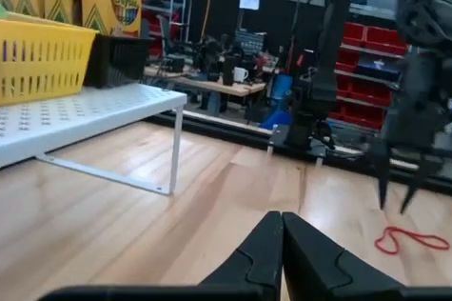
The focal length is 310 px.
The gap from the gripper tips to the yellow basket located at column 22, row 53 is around 22 cm.
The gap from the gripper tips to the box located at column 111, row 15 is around 31 cm.
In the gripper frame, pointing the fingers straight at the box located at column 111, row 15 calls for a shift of 15 cm left and 10 cm up.
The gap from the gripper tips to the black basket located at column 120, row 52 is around 29 cm.
